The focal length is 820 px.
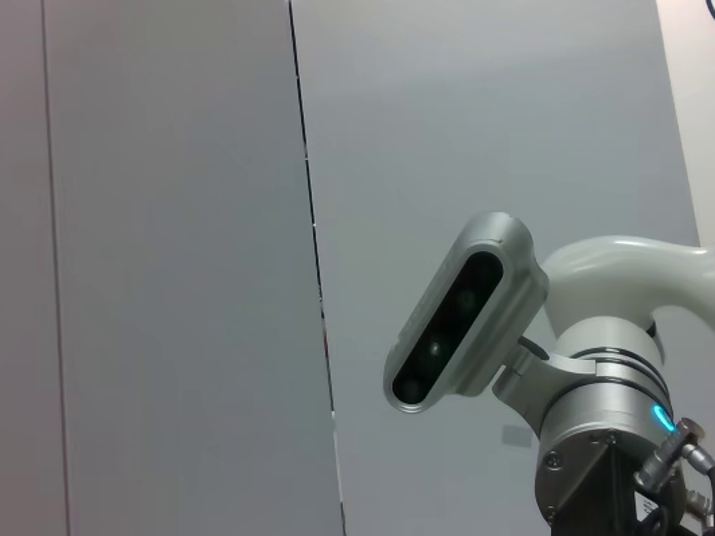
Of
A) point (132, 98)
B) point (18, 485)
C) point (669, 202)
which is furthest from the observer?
point (669, 202)

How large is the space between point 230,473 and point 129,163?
28.0cm

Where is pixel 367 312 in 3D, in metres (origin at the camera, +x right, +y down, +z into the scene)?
(0.012, 0.051, 0.933)

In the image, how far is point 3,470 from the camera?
483 millimetres

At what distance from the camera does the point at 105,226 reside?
61.2 cm

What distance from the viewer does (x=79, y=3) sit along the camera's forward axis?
62.7cm

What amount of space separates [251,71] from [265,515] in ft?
1.51

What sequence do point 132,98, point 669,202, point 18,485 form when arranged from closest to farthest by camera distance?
point 18,485
point 132,98
point 669,202

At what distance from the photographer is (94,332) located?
581mm

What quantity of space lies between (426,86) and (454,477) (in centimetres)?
43.7

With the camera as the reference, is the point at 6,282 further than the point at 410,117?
No

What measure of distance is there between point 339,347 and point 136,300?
0.35m

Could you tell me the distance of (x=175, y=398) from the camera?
0.66 m

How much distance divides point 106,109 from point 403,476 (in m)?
0.50

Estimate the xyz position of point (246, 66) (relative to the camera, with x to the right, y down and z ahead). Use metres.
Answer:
(-0.117, -0.214, 0.878)

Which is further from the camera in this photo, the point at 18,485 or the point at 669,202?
the point at 669,202

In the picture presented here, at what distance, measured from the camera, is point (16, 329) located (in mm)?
513

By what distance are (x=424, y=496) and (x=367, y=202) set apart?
13.25 inches

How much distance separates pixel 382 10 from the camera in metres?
0.95

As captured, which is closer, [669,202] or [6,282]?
[6,282]

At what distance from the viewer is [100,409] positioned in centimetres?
57.2

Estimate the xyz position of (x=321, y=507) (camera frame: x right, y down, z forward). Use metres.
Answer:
(-0.038, 0.259, 0.882)

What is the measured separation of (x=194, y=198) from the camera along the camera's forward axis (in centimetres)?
73.5
